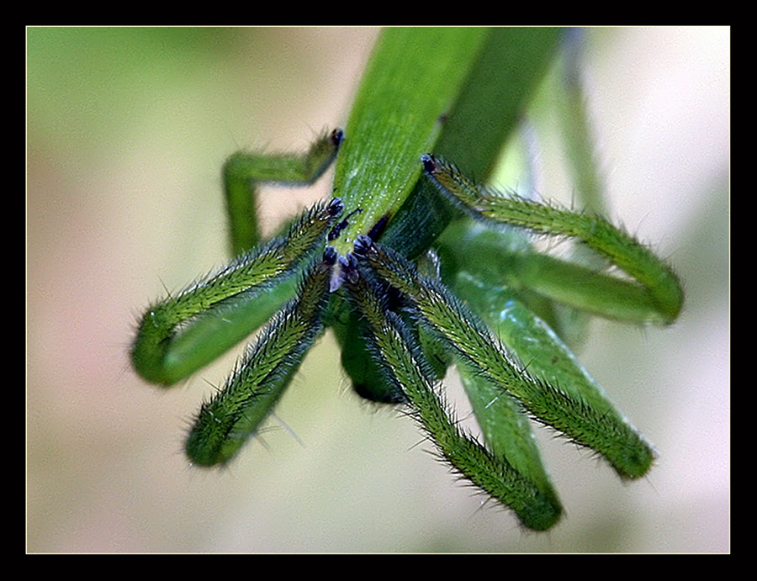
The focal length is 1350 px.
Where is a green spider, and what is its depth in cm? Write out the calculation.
Position in the image: (417, 277)
Endpoints: (152, 306), (678, 310)
Span in the image = sqrt((678 - 152)^2 + (310 - 306)^2) = 526 px
Actual span: about 1.7 cm
Depth = focal length * actual span / span in the image = 1350 * 1.7 / 526 = 4.4 cm
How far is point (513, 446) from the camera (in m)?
0.047
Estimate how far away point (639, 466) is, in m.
0.047
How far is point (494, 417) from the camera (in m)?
0.047
